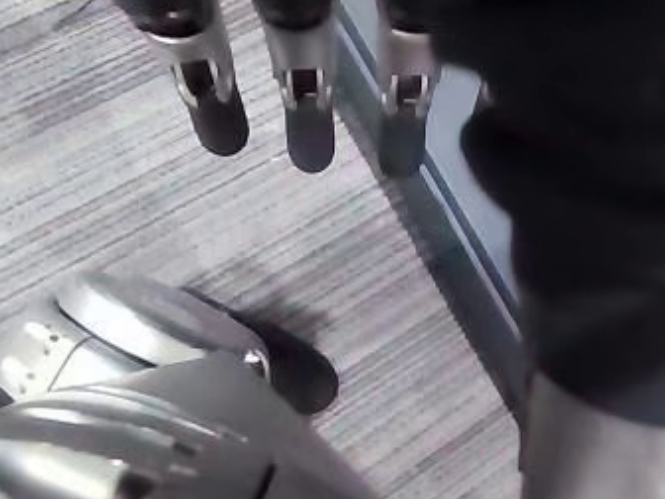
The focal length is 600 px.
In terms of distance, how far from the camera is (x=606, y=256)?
6.2 centimetres

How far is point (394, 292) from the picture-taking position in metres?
0.591

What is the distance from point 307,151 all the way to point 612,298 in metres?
0.141

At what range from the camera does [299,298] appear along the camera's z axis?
1.896 ft

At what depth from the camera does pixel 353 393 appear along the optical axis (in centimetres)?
56.7

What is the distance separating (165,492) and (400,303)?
0.488 m

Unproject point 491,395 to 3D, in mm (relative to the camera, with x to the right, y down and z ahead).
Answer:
(161, 147, 581)

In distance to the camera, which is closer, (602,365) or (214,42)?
(602,365)

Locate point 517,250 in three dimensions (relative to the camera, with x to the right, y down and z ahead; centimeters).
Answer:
(2.3, 0.0, 7.2)

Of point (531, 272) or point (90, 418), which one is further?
point (90, 418)

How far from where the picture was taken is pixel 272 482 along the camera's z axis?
120 mm

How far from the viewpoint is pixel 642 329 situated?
0.063 meters

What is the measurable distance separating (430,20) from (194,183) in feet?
1.746

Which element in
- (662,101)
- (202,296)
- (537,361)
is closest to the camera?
(662,101)

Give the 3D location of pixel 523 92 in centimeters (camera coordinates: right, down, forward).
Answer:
(1.9, -1.6, 6.1)

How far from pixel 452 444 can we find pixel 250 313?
23.5 cm

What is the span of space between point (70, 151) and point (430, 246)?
1.134ft

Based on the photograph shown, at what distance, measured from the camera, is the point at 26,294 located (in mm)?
545

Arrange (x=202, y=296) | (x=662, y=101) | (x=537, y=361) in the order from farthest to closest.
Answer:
(x=202, y=296) > (x=537, y=361) > (x=662, y=101)

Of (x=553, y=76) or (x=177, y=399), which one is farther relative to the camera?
(x=177, y=399)

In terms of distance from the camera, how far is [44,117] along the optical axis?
1.890ft

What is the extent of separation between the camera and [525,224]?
6.8 centimetres

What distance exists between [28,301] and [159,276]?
4.34 inches
